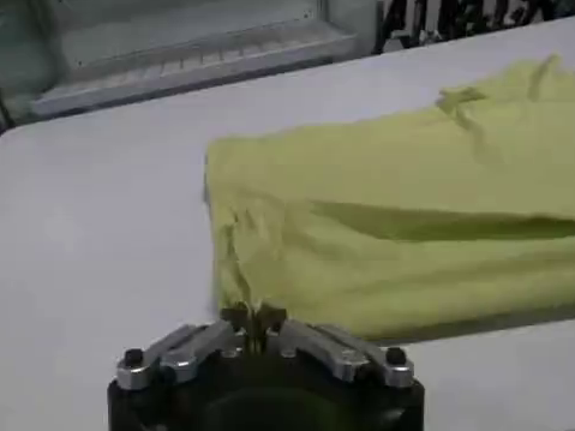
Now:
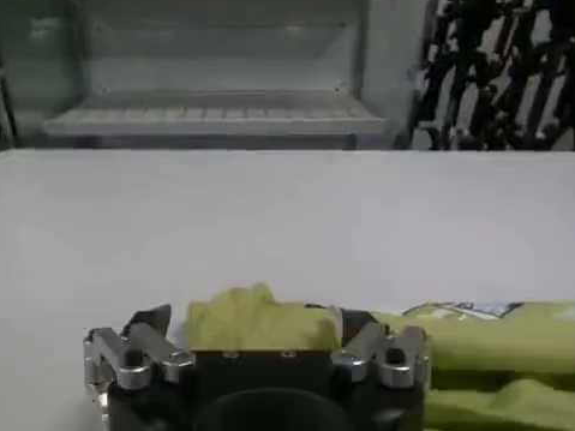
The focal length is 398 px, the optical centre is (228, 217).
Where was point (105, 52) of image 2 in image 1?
[72, 24]
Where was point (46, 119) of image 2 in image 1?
[33, 100]
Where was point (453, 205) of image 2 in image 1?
[414, 92]
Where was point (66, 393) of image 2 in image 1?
[127, 271]
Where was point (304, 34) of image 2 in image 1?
out of view
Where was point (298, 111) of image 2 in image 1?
[270, 44]
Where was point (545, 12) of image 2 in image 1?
out of view
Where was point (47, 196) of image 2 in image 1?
[62, 156]
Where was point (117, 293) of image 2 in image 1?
[144, 208]
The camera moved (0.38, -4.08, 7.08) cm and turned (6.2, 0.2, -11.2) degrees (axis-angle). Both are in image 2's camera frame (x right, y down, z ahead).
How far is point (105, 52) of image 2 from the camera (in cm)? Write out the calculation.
In image 1: (72, 24)
Lens distortion: small
Corrected for the turn = (72, 24) rotated by (-6.2, -0.2, 11.2) degrees = (112, 49)
Disparity in x = 112 − 105 = 7 px, too small to triangulate
Estimated depth ≈ 129.5 cm
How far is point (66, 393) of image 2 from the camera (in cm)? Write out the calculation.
In image 1: (127, 271)
Lens distortion: small
Corrected for the turn = (127, 271) rotated by (-6.2, -0.2, 11.2) degrees = (111, 294)
Disparity in y = 294 − 393 = -99 px
Pixels from centre = 294 − 217 = 77 px
Depth = (focal length × move down − pixels from centre × move ahead) / disparity = (398 × (-4.08) − 77 × 7.08) / (-99) = (-1623.84 − 545.16) / (-99) = -2169 / (-99) = 21.9 cm
